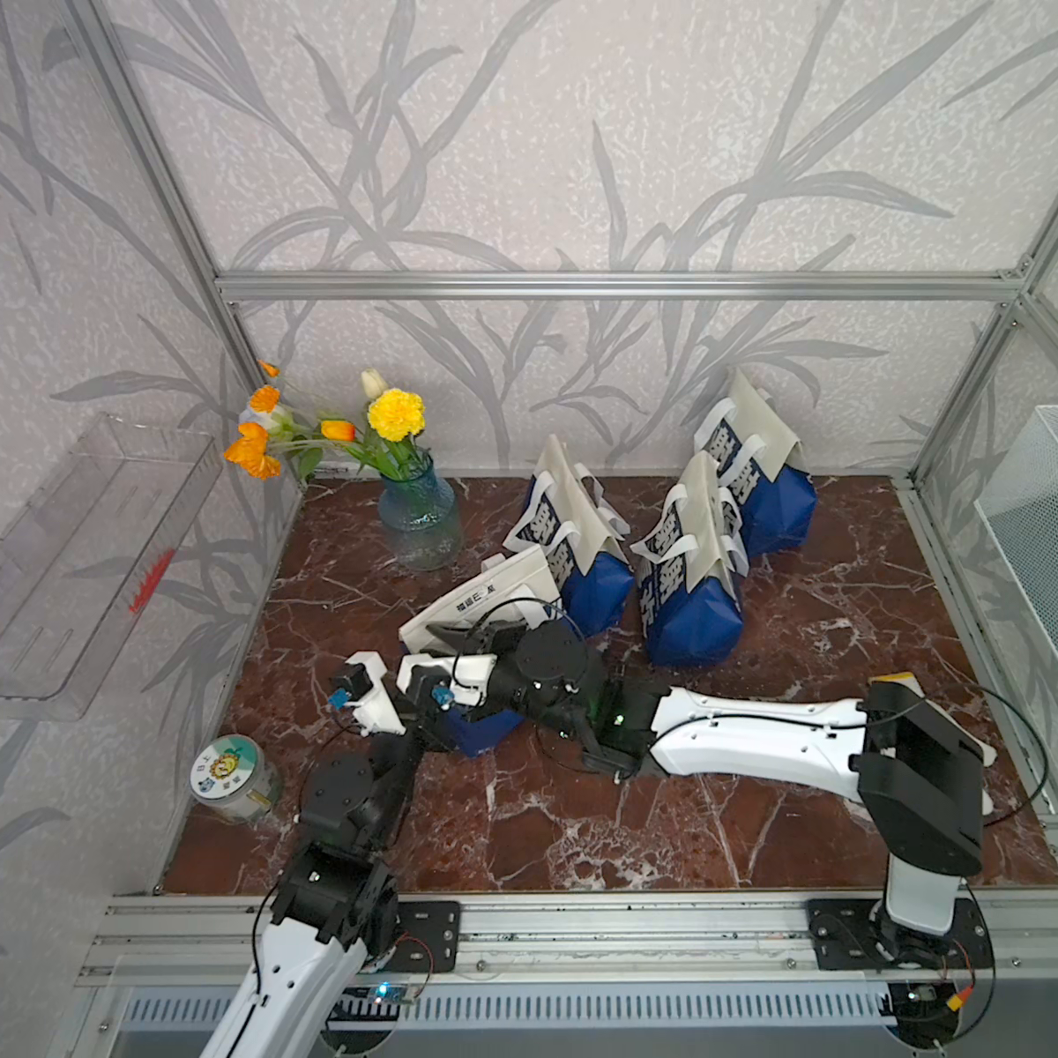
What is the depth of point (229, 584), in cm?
104.5
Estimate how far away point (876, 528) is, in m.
1.153
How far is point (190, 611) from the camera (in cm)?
94.3
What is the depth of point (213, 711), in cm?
98.5
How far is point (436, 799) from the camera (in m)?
0.853
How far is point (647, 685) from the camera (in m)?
0.611
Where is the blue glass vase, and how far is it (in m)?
(420, 523), 1.010 m
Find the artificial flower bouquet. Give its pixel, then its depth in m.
(269, 430), 0.929 m
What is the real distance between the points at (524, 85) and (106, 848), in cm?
104.7
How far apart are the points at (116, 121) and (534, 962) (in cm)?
110.1
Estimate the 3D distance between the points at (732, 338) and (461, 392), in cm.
46.9
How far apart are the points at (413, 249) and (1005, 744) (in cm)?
109.5
